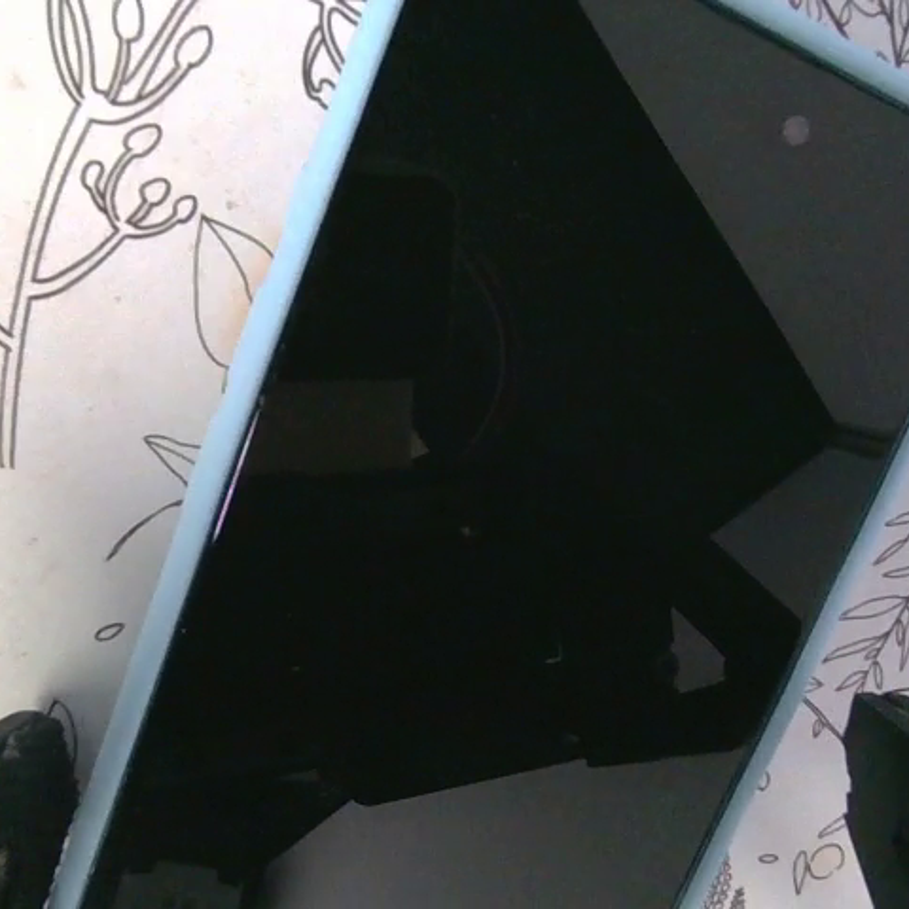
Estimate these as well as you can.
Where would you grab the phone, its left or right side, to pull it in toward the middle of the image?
left

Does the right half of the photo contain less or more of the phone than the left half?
more

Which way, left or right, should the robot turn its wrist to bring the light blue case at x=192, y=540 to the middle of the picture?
left

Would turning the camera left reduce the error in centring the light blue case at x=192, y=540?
yes

